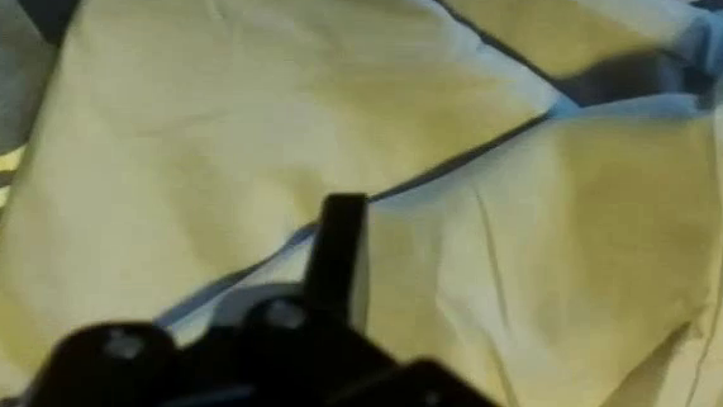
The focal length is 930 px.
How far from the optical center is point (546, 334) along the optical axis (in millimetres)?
282

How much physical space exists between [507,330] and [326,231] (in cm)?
15.3

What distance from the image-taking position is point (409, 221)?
278 mm

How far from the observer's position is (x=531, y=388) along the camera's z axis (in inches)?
11.41

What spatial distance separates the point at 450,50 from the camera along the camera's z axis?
0.829 feet

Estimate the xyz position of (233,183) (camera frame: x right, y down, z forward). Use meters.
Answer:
(-0.038, -0.006, 0.279)

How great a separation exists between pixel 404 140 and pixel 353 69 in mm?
26

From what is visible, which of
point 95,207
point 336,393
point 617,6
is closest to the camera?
point 336,393

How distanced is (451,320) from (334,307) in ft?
0.545

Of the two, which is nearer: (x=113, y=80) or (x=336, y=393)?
(x=336, y=393)

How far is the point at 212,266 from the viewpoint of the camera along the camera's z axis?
0.293m

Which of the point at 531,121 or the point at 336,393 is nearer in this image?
the point at 336,393

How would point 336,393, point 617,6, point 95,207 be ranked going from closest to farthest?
point 336,393 < point 617,6 < point 95,207

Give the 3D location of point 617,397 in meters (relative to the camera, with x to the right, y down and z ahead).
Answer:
(0.078, 0.059, 0.285)

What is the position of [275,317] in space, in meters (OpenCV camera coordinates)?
(-0.011, 0.014, 0.118)

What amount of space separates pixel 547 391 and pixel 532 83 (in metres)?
0.098

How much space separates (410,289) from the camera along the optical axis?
0.287m

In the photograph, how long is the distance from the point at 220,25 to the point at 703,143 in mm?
135

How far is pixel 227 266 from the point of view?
29.3cm

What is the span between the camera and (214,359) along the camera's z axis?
0.391ft

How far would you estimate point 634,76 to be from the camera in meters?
0.251

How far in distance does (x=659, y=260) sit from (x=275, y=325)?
175mm
